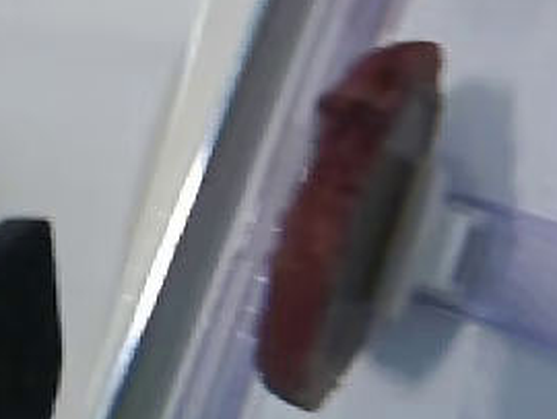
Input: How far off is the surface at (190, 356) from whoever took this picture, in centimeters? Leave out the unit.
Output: 30.6
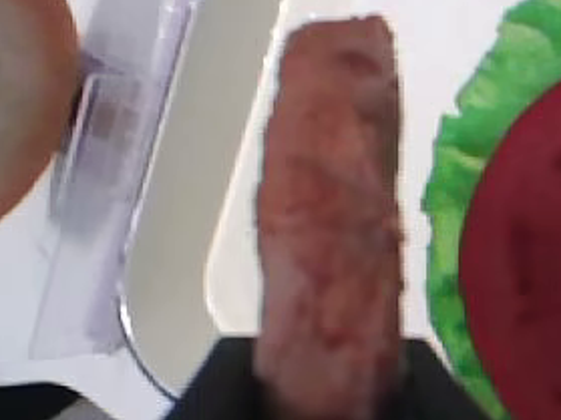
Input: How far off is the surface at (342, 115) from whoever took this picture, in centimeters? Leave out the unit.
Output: 10.9
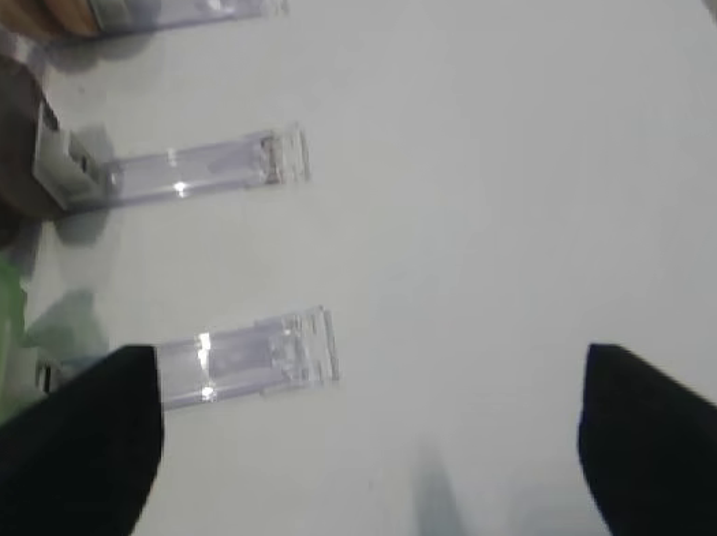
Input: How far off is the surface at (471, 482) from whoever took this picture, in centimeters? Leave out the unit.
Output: 29.5
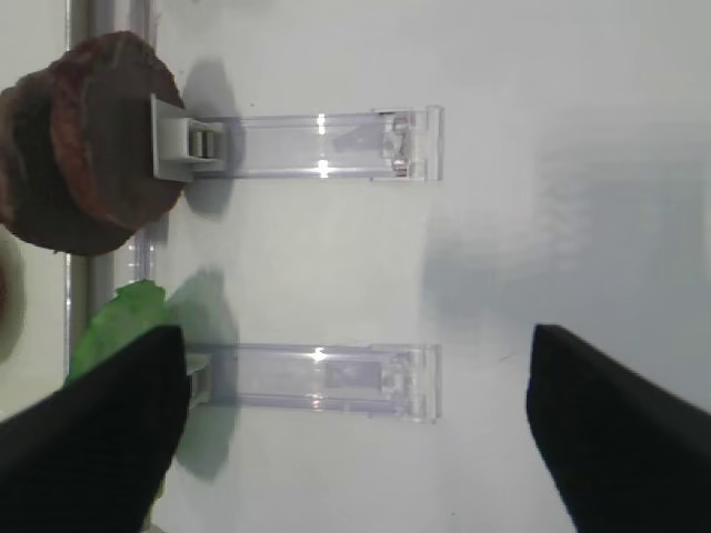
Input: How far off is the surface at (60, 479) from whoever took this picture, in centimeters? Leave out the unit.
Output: 7.3
